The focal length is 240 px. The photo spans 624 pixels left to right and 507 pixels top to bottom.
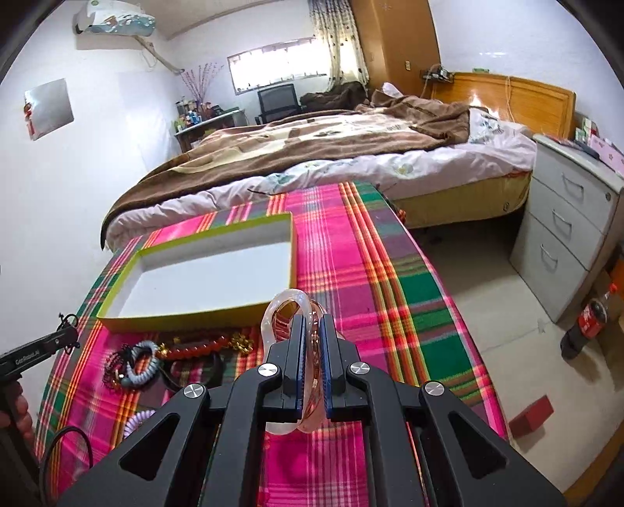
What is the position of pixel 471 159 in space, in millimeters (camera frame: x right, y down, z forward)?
(540, -343, 618)

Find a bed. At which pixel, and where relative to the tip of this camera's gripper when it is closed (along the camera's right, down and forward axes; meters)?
(312, 156), offset (0.005, -0.391, 0.627)

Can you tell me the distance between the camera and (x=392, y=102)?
4.883 ft

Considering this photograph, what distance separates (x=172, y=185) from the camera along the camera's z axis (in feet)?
2.674

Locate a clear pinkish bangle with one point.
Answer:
(286, 308)

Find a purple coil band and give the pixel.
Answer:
(136, 421)

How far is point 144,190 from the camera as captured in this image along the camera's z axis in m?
0.789

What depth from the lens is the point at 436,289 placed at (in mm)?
211

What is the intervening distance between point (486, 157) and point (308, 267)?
796 mm

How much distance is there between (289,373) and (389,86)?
224.4 cm

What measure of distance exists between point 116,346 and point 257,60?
3059 millimetres

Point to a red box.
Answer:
(530, 418)

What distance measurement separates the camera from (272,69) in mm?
2104

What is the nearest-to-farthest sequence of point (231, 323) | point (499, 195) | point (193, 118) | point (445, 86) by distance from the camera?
point (231, 323), point (499, 195), point (445, 86), point (193, 118)

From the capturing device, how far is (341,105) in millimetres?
2020

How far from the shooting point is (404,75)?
148.6 centimetres

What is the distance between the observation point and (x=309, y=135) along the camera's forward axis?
1143mm

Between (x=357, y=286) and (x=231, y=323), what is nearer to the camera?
(x=231, y=323)

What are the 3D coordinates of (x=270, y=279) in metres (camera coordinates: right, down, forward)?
(-0.044, 0.020, 0.265)

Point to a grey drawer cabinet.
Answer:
(565,234)

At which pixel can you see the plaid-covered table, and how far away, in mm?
(389, 281), 232 mm

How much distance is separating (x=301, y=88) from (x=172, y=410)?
298.9cm

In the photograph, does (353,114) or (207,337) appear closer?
(207,337)
